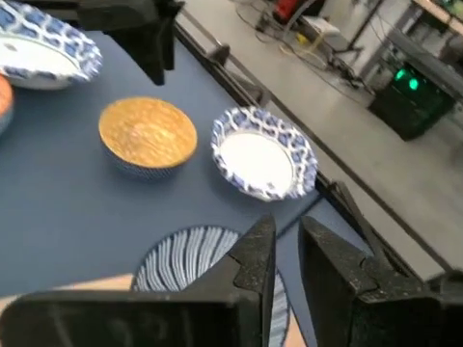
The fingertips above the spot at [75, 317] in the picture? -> Yes
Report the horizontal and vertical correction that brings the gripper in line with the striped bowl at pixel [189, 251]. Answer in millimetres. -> Left by 68 mm; down by 95 mm
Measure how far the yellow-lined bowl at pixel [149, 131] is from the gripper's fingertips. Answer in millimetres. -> Approx. 389 mm
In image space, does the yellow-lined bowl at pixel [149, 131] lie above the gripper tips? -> Yes
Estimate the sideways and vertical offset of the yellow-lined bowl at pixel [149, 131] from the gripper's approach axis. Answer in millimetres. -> Left by 169 mm; down by 44 mm
